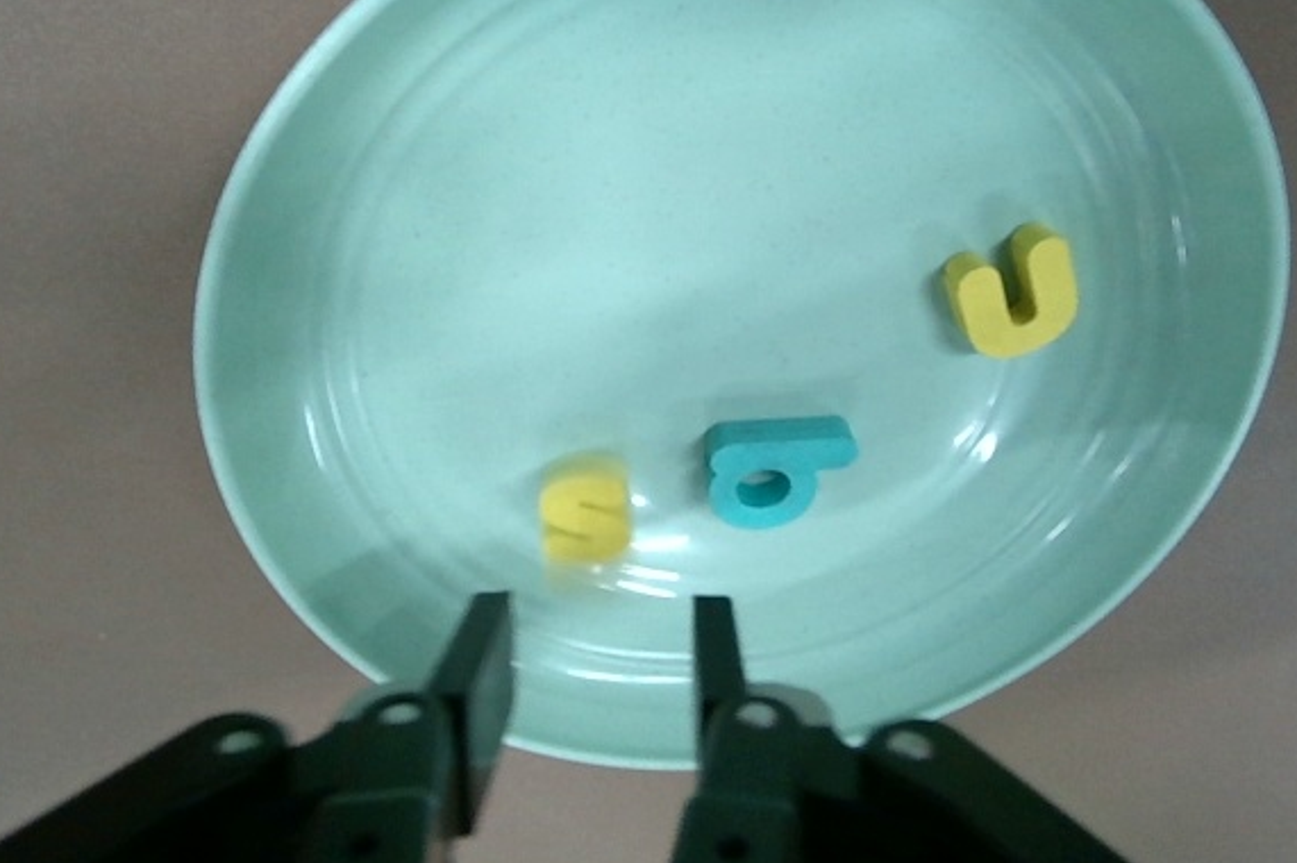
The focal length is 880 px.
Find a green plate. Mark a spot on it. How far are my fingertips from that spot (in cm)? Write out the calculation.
Where the fingertips would meet: at (606, 648), depth ≈ 16.4 cm
Green plate: at (389, 55), depth ≈ 13.5 cm
Ahead = object depth - fingertip depth = 13.5 - 16.4 = -2.9 cm
Right of the fingertips ≈ -3.2 cm
Down from the fingertips ≈ -10.2 cm
Straight-line distance = √(ahead² + right² + down²) = √((-2.9)² + (-3.2)² + (-10.2)²) = 11.1 cm
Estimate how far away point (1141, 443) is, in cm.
18.7
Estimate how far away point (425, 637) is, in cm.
19.4
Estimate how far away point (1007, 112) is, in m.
0.162
